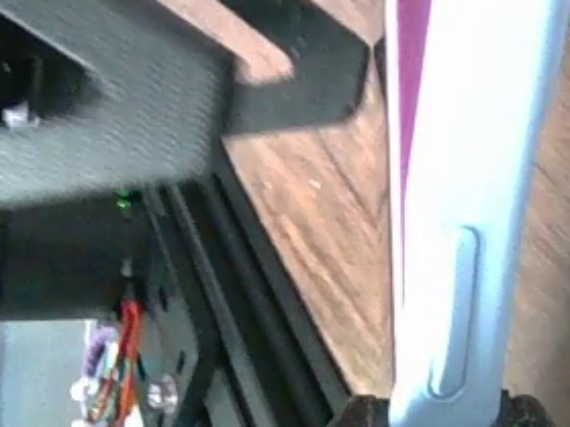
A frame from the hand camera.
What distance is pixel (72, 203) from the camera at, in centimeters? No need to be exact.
About 37 cm from the camera.
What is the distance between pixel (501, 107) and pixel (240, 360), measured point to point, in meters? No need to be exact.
It's about 0.24 m.
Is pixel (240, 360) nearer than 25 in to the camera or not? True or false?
True
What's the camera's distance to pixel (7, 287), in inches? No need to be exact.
It's roughly 14 in from the lens.
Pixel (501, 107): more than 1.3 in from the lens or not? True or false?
True
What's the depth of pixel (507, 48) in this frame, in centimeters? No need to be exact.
I'd say 6 cm.
